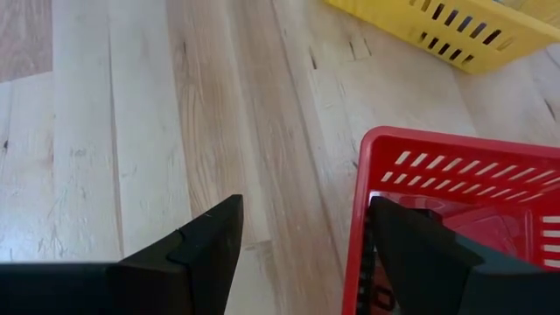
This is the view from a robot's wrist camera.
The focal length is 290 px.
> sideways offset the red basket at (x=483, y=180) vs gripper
right: 8.2 centimetres
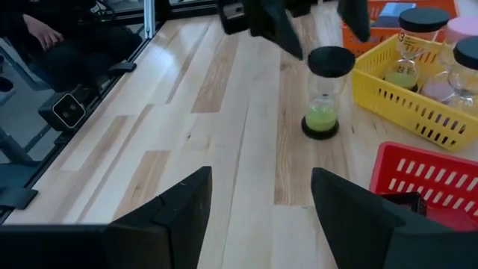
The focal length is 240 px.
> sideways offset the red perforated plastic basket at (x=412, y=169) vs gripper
right: 14.0 centimetres
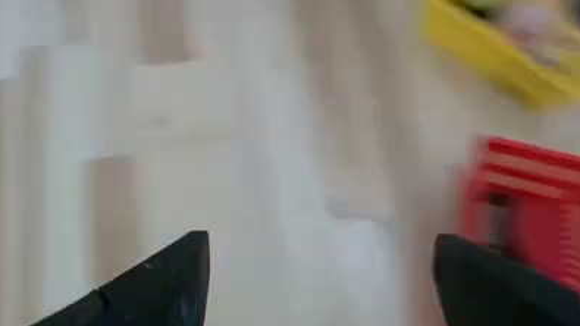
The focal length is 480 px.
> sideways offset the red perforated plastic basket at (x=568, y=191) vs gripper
right: 20.1 centimetres
